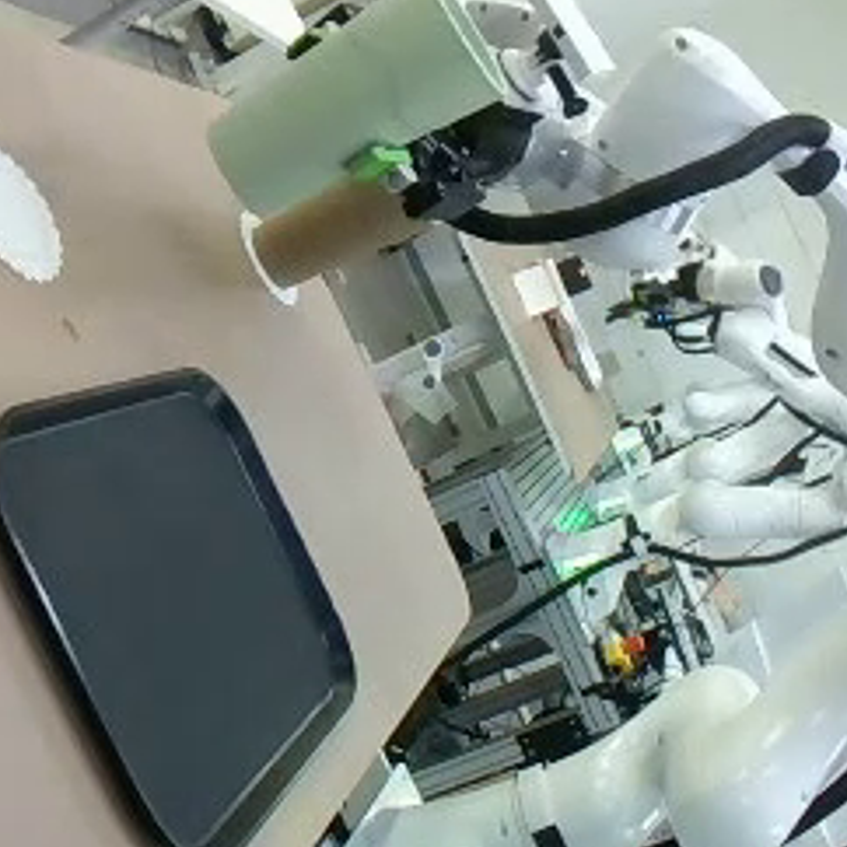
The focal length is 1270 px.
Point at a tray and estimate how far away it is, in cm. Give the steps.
Pixel: (169, 603)
Opposite edges: (77, 393), (275, 803)
Span in the image = sqrt((275 - 77)**2 + (803 - 393)**2) = 455 px
Actual span ~ 26.5 cm
Distance = focal length * actual span / span in the image = 1270 * 26.5 / 455 = 74.0 cm
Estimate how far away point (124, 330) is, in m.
0.81
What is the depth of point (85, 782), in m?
0.59
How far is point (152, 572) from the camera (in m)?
0.72
